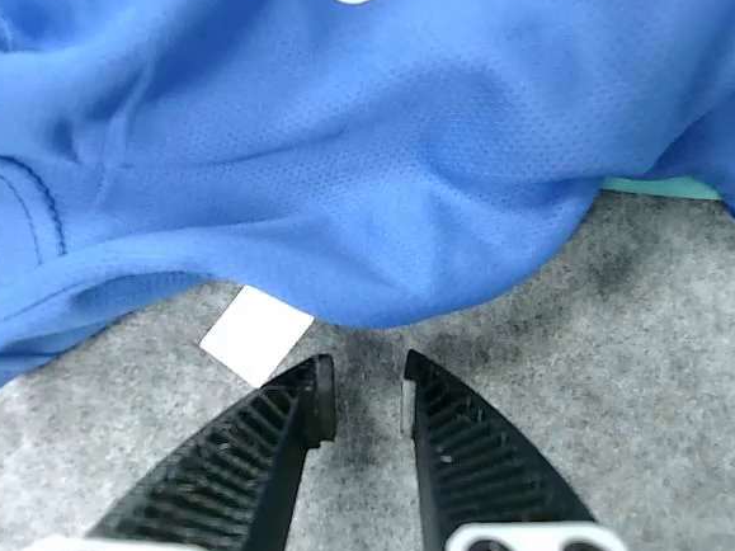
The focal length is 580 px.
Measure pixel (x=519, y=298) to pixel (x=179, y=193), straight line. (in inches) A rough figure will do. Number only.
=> 4
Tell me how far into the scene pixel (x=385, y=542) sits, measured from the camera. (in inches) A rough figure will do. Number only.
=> 6
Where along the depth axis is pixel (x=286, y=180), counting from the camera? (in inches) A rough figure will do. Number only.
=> 5
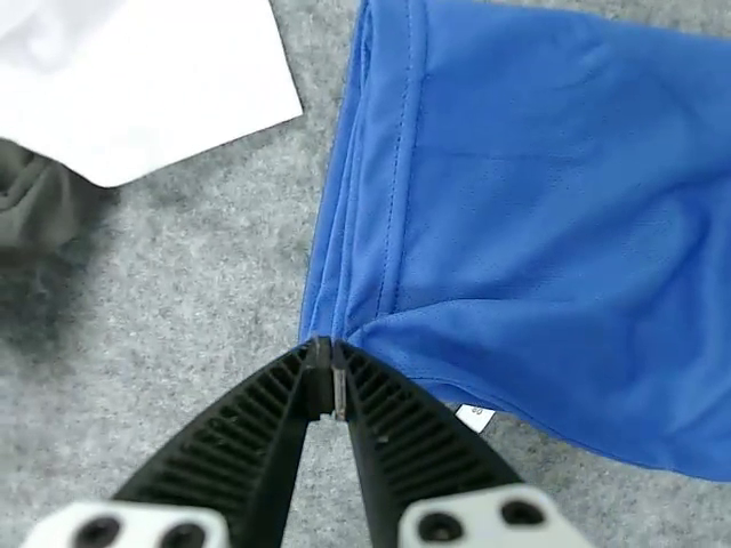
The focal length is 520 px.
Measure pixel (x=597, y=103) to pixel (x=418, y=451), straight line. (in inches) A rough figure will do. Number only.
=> 5
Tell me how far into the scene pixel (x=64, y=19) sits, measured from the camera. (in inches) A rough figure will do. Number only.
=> 6
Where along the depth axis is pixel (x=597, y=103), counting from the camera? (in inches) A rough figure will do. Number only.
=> 7
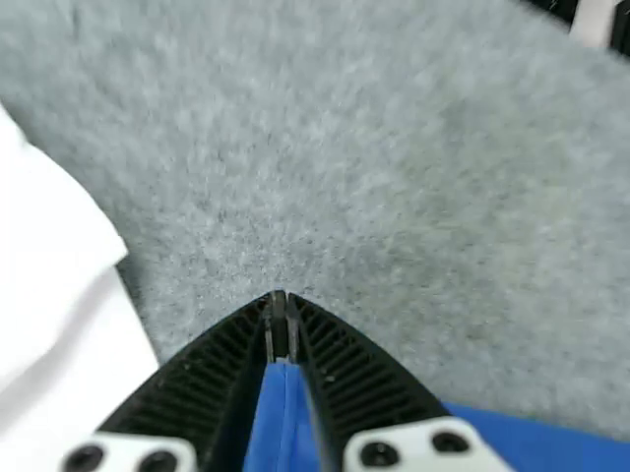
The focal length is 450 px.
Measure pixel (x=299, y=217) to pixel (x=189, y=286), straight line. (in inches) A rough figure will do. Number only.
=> 2
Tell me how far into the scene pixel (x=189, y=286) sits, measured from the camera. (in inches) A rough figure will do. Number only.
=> 8
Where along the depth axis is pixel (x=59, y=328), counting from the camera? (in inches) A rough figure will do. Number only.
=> 7
